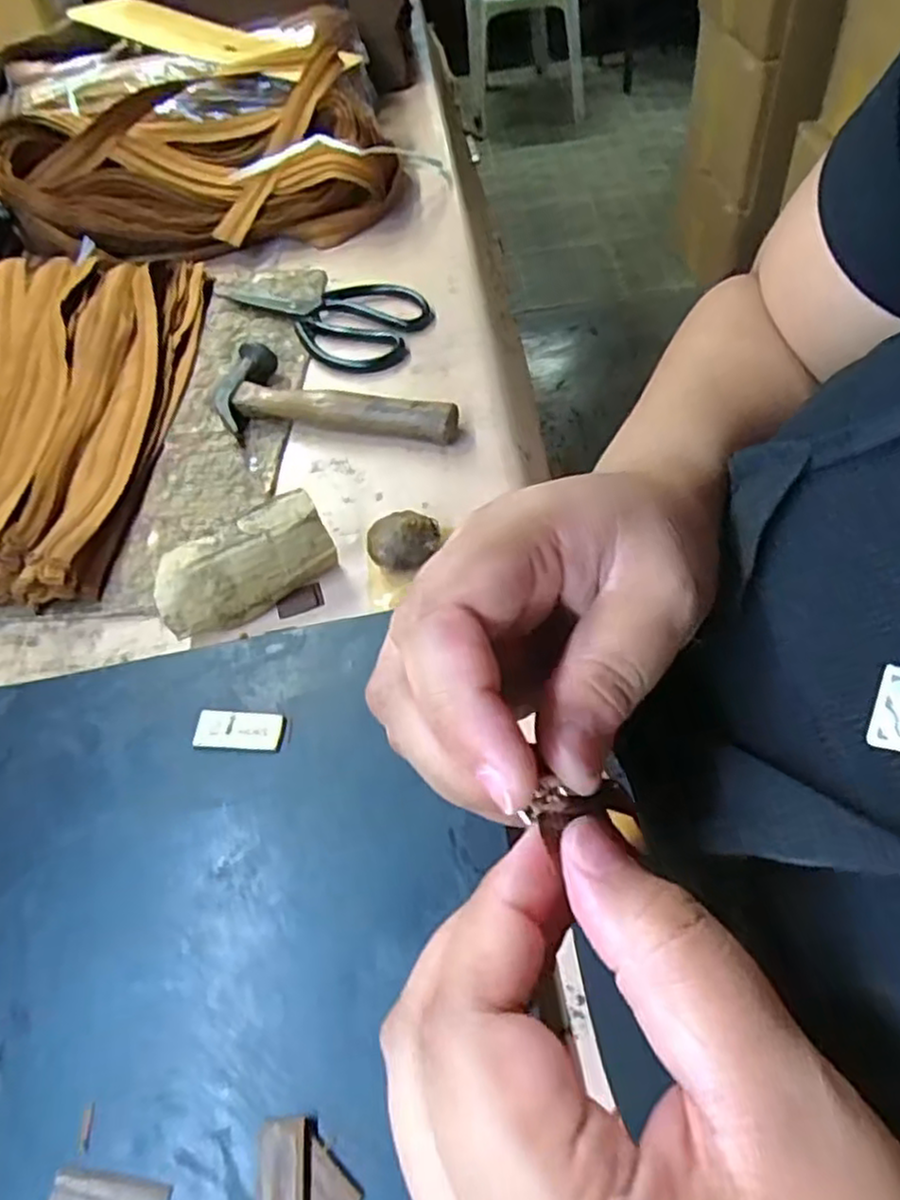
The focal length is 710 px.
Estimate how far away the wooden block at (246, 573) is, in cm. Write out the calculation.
Edges: (158, 613), (325, 528)
Physical size across the line of sight ≈ 12.0 cm
Size in pixels = √((325 − 158)² + (613 − 528)²) = 187 px
Distance from the camera = focal length × physical size ÷ size in pixels = 710 × 12.0 ÷ 187 = 45.6 cm
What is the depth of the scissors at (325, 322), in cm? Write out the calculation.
Edges: (215, 289), (430, 326)
Physical size across the line of sight ≈ 20.0 cm
Size in pixels = √((430 − 215)² + (326 − 289)²) = 218 px
Distance from the camera = focal length × physical size ÷ size in pixels = 710 × 20.0 ÷ 218 = 65.1 cm
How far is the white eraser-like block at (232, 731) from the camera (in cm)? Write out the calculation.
Edges: (195, 728), (283, 734)
Physical size across the line of sight ≈ 4.9 cm
Size in pixels = √((283 − 195)² + (734 − 728)²) = 88 px
Distance from the camera = focal length × physical size ÷ size in pixels = 710 × 4.9 ÷ 88 = 39.5 cm
